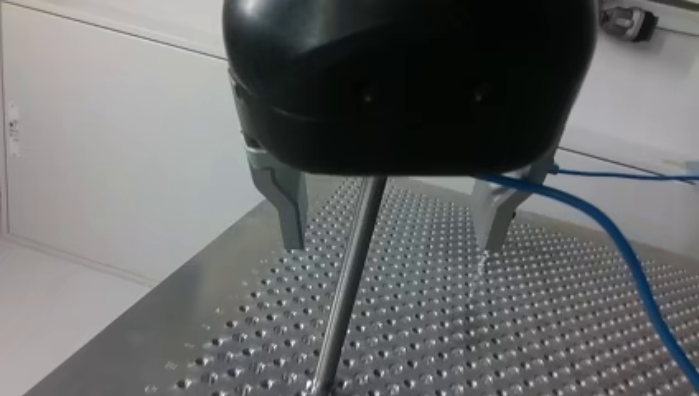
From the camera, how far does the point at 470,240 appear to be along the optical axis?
0.561m

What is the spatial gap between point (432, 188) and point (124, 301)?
1.037 m

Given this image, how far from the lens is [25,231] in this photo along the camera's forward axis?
1.500m

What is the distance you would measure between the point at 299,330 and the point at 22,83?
137.7 centimetres

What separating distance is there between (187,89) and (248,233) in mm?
905

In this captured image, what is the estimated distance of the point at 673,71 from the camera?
122.7 centimetres

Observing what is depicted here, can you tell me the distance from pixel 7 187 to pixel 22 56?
0.395 m

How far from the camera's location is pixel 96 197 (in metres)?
1.405

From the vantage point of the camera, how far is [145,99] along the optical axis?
1.268 meters

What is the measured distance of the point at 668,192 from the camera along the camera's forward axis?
3.559 feet

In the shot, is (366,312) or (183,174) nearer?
(366,312)

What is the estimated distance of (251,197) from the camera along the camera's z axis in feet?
4.268

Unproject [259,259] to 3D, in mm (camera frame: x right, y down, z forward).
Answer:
(-79, 38, 412)

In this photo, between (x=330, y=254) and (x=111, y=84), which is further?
(x=111, y=84)

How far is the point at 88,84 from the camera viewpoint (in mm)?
1290

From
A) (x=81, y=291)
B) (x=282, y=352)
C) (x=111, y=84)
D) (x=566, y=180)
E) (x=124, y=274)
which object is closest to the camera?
(x=282, y=352)

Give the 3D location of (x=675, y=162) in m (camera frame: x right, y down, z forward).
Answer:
(0.727, -0.116, 1.142)

